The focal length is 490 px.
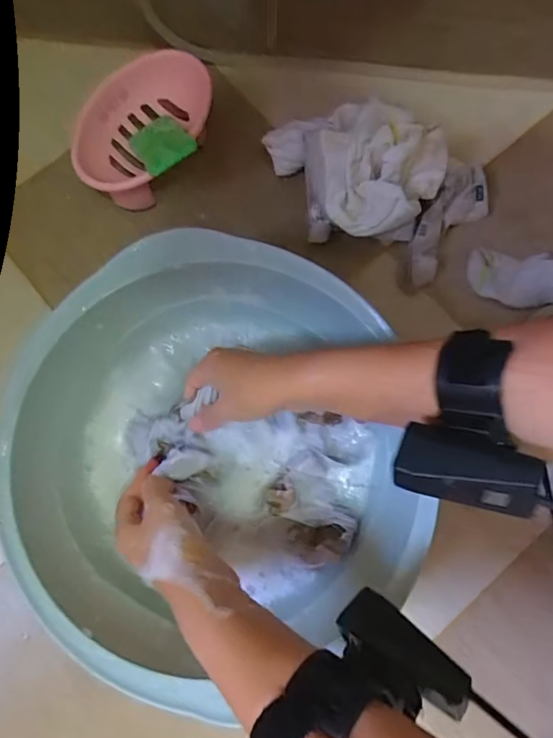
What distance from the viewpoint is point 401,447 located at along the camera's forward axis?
0.869ft

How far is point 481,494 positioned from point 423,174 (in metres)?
0.338

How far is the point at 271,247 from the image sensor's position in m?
0.379

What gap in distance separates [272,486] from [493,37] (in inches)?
19.56

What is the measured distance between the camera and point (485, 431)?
25.4 cm

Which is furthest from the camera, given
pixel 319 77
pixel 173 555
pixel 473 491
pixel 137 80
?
pixel 319 77

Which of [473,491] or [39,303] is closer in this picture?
[473,491]

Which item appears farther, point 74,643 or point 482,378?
point 74,643

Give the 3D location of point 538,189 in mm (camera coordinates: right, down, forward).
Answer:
(276, -190, 519)

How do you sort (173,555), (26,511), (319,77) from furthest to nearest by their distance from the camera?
(319,77), (26,511), (173,555)

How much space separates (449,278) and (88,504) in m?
0.401

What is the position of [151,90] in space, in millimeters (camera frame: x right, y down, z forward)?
(-123, -273, 483)

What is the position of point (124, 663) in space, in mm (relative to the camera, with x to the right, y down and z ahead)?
(-101, 196, 327)

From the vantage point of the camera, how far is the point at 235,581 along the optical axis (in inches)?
12.36

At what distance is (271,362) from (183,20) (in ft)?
1.320

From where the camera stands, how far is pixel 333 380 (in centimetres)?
31.2

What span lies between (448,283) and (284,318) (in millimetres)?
179

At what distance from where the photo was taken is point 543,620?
0.442 metres

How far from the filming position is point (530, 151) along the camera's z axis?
0.524 meters

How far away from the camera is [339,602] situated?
37.6 cm

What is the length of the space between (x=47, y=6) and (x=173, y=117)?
21.4 centimetres

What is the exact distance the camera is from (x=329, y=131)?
18.03 inches

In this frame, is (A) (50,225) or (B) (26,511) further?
(A) (50,225)
